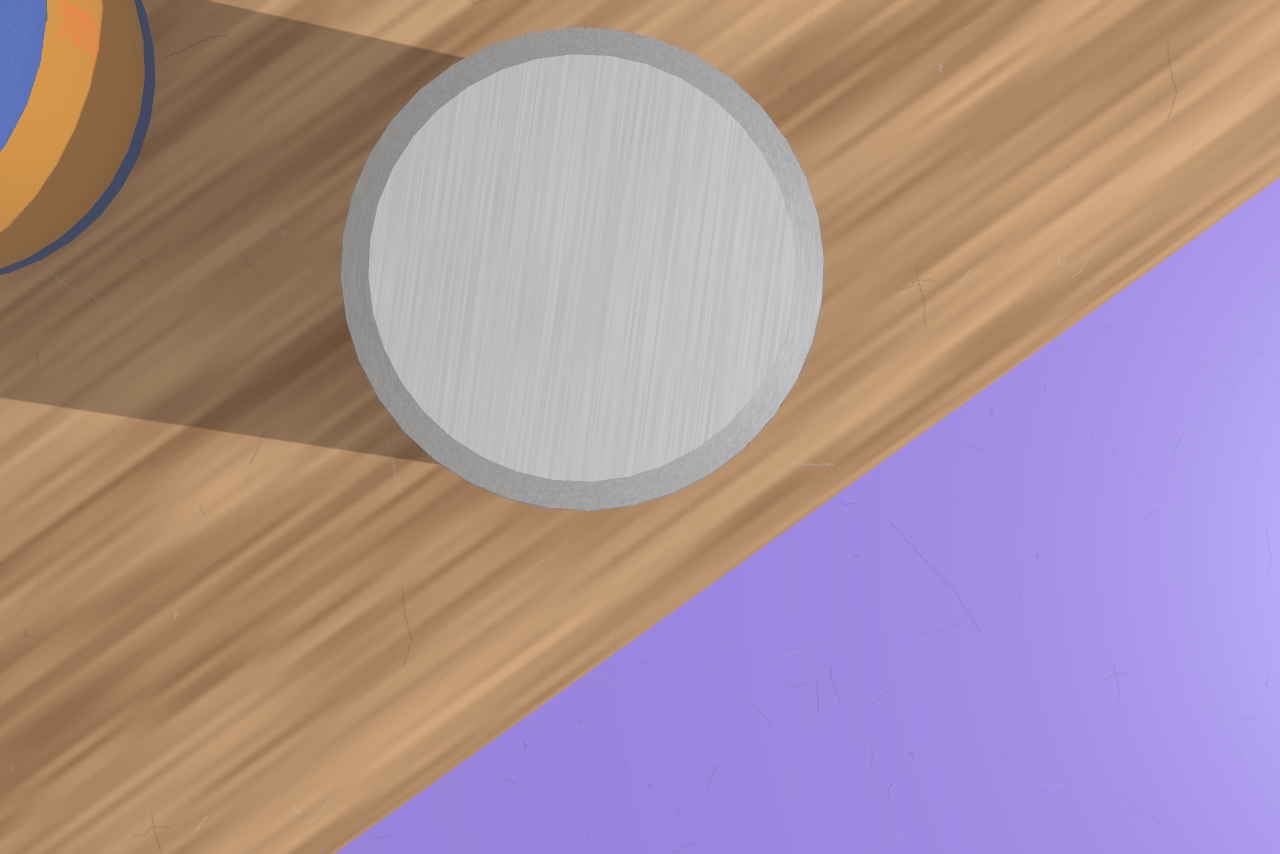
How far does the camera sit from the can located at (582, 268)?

Maybe 51.8 cm.

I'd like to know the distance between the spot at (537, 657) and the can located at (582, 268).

That's roughly 13.7 cm.

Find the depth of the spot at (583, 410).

The depth is 51.9 cm.

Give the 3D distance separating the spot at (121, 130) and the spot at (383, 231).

I'd say 10.6 cm.

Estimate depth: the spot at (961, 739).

It's roughly 154.5 cm from the lens.

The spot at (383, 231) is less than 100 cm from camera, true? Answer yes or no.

yes

